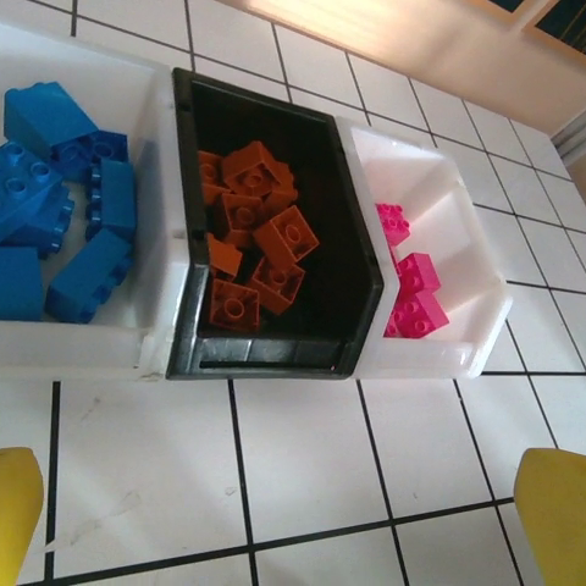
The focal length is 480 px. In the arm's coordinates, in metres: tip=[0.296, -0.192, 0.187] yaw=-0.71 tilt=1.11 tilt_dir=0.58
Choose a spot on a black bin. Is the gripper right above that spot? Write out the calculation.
Black bin: pixel (272, 360)
Going straight down, the gripper lands at: (93, 548)
Offset right in the picture ≈ 0.072 m
Offset up in the picture ≈ 0.095 m
Picture right, in the arm's axes = (cos(yaw), sin(yaw)) = (cos(-0.71), sin(-0.71)) = (0.758, -0.652)
Picture up, in the arm's axes = (-sin(yaw), cos(yaw)) = (0.652, 0.758)
Move = offset right × picture right + offset up × picture up = 0.072 × (0.758, -0.652) + 0.095 × (0.652, 0.758) = (0.117, 0.025) m
Target = tip + move = (0.296, -0.192) + (0.117, 0.025) = (0.413, -0.167) m
Length of the move = √(0.117² + 0.025²) = 0.120 m
Lined up (within 0.02 m)? 0.120 ≥ 0.02, so no
